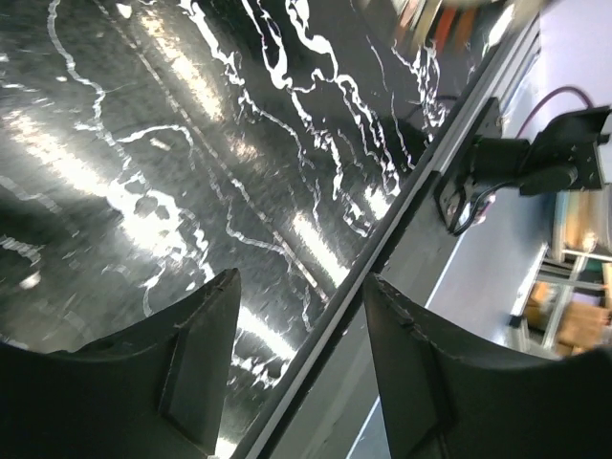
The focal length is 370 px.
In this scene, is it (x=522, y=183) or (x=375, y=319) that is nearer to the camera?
(x=375, y=319)

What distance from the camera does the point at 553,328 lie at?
316.8cm

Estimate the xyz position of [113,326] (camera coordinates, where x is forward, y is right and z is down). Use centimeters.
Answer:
(20.3, -10.6, 5.1)

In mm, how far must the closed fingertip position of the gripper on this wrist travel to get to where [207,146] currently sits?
119

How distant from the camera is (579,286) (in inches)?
126.82

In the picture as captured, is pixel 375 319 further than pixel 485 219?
No

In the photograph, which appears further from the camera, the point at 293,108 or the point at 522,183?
the point at 522,183

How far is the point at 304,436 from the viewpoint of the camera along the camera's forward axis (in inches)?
13.45

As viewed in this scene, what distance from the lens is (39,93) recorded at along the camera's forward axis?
0.531 feet

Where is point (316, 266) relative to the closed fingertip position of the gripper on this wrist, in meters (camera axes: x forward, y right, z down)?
(0.167, 0.010, 0.009)

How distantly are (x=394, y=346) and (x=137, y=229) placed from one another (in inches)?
6.19

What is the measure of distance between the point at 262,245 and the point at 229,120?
0.088m

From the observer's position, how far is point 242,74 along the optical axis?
0.233 metres

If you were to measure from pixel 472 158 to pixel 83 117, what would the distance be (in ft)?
1.415

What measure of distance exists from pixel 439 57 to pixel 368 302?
1.168 ft

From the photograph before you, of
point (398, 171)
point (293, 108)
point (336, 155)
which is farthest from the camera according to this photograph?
point (398, 171)

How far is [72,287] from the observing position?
0.605 feet

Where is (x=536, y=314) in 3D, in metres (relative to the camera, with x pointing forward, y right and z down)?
(3.340, 2.076, 0.734)

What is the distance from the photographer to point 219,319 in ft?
0.371

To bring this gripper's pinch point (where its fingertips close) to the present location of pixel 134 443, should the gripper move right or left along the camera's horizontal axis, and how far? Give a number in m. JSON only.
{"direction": "left", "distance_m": 0.028}

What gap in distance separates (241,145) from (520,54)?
543mm

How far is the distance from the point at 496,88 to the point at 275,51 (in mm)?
410

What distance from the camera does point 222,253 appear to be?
0.806 feet

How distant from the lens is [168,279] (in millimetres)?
221

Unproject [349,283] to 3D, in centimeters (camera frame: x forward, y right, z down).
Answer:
(35.5, 4.0, 4.8)

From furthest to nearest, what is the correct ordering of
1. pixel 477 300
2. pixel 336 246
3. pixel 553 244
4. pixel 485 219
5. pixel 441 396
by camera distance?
pixel 553 244, pixel 477 300, pixel 485 219, pixel 336 246, pixel 441 396

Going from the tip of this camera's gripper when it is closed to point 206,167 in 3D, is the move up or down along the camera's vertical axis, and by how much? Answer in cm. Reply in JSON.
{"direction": "up", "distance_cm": 5.9}
